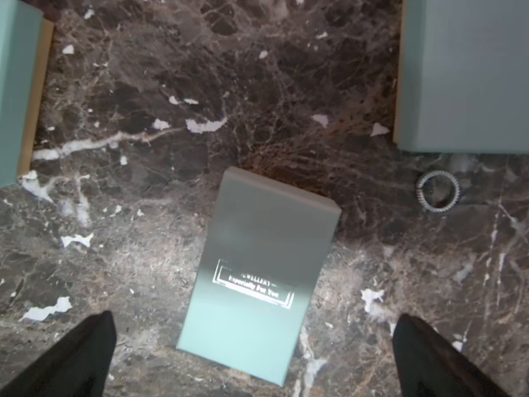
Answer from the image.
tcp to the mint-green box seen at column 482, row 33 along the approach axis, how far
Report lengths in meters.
Around 0.058 m to go.
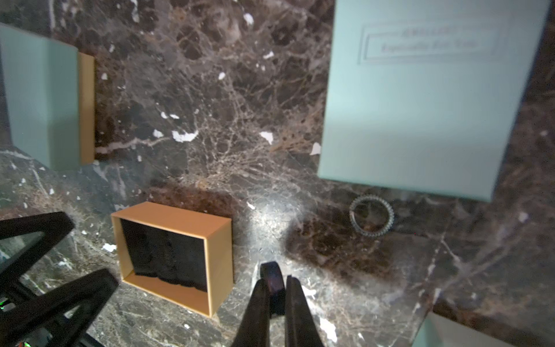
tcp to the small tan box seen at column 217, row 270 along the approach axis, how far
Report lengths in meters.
Around 0.016 m to go.
